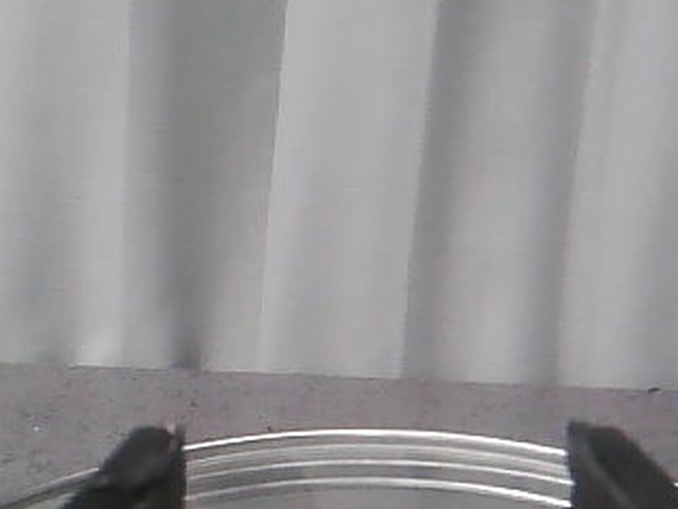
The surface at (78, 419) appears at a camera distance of 599 millimetres.
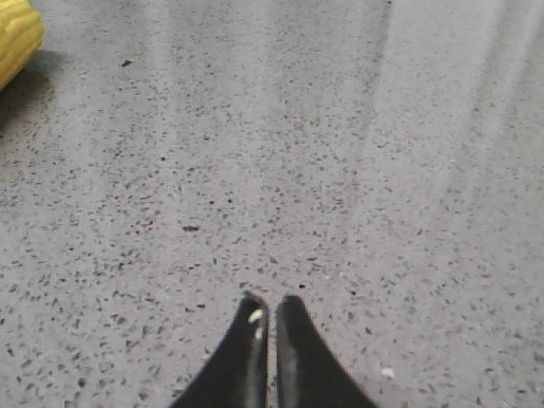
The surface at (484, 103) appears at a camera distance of 302 millimetres.
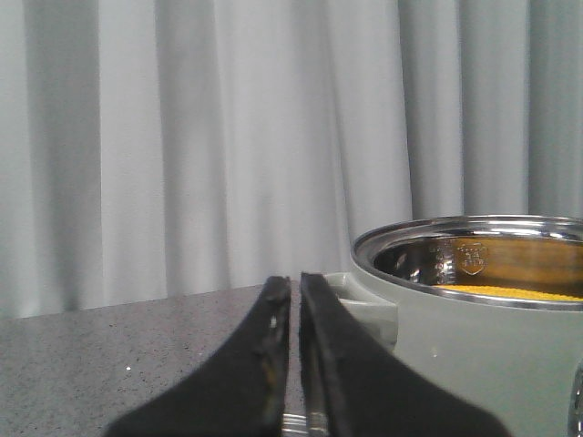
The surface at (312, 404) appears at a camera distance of 86 millimetres.
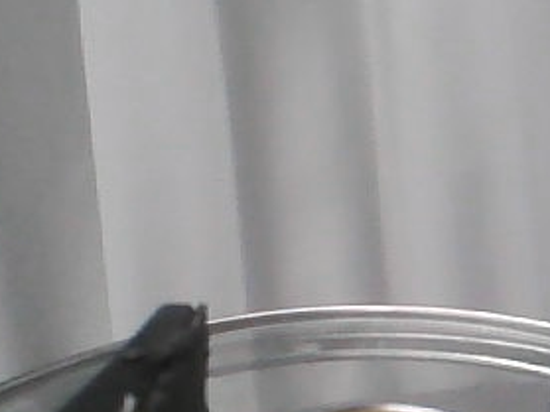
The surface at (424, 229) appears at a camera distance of 643 millimetres.
